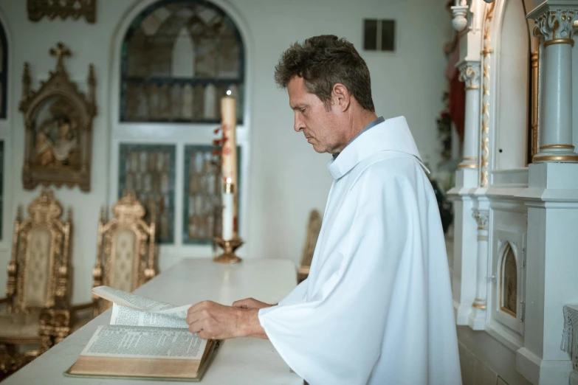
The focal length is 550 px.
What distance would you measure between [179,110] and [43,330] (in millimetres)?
2334

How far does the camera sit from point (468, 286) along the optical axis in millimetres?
2889

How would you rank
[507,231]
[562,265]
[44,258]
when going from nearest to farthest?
[562,265] → [507,231] → [44,258]

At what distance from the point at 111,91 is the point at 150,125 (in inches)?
18.8

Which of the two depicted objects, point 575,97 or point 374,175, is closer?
point 374,175

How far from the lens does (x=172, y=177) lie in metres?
5.22

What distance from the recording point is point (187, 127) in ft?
17.0

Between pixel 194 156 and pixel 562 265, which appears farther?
pixel 194 156

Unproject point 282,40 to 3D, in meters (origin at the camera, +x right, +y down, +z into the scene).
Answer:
(-0.06, -1.41, 5.07)

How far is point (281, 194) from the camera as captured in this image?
512 cm

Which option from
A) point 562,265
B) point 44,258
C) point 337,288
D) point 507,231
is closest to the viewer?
point 337,288

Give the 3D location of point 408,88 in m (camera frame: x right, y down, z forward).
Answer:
(1.10, -0.95, 5.05)

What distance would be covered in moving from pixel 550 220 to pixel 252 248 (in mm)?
3412

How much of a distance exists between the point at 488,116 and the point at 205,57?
10.4 ft

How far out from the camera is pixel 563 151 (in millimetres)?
2041

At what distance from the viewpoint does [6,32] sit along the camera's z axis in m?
5.16

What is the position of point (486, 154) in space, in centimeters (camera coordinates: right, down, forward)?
(102, -20, 283)

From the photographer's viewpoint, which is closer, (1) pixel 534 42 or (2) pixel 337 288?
(2) pixel 337 288

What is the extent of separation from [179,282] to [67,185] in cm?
303

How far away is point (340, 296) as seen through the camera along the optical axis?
131 cm

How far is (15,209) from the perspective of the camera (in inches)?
201

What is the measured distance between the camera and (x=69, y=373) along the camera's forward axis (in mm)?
1260

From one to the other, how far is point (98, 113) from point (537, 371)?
14.2 ft
